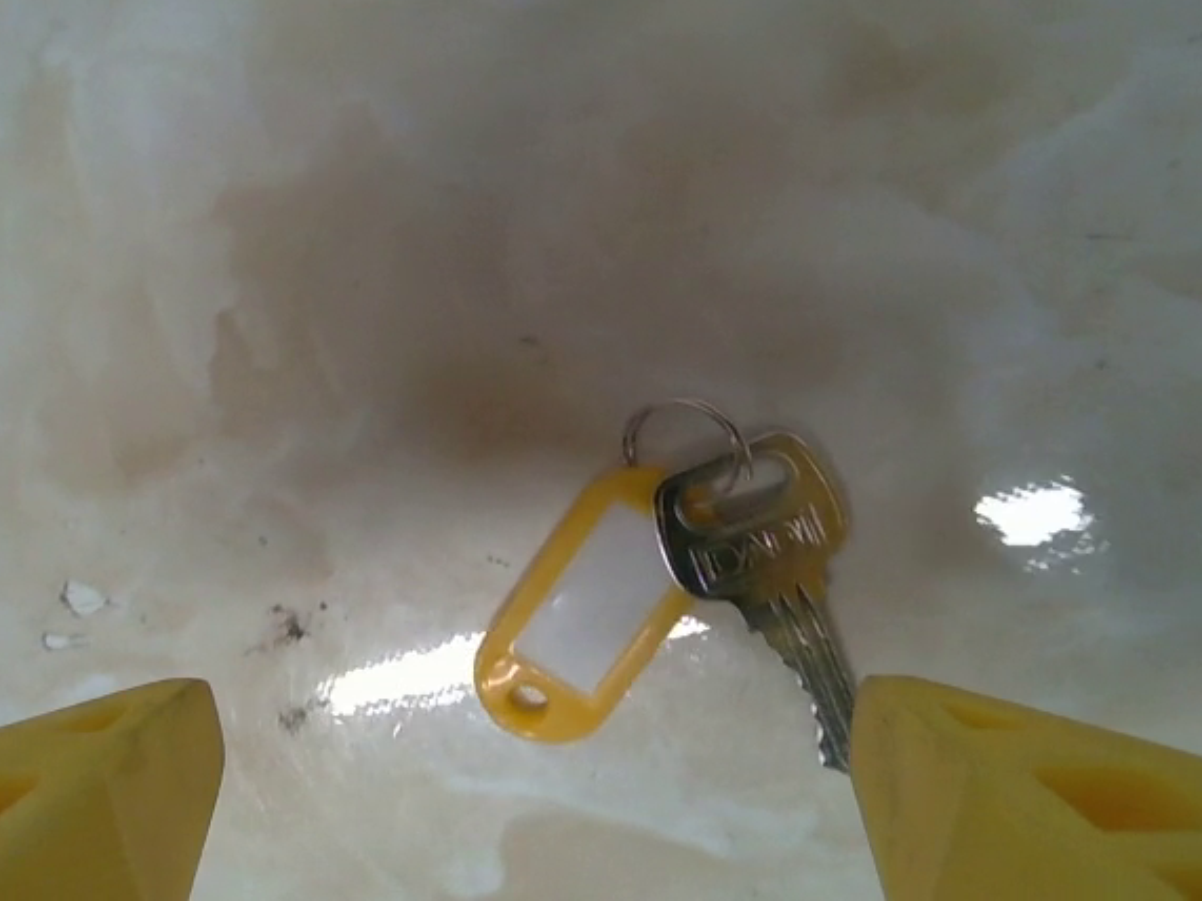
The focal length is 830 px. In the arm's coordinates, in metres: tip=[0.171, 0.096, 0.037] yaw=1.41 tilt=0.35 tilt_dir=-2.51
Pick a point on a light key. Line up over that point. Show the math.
Light key: pixel (754, 535)
Going straight down, the gripper lands at: (587, 603)
Error right in the image ≈ 0.023 m
Error up in the image ≈ 0.013 m
Image right, in the arm's axes = (cos(yaw), sin(yaw)) = (cos(1.41), sin(1.41)) = (0.160, 0.987)
Image up, in the arm's axes = (-sin(yaw), cos(yaw)) = (-0.987, 0.160)
Move = error right × image right + error up × image up = 0.023 × (0.160, 0.987) + 0.013 × (-0.987, 0.160) = (-0.009, 0.025) m
New position = tip + move = (0.171, 0.096) + (-0.009, 0.025) = (0.162, 0.121) m
Distance to move = √((-0.009)² + 0.025²) = 0.027 m
Lined up before the move (within 0.02 m)? 0.027 ≥ 0.02, so no
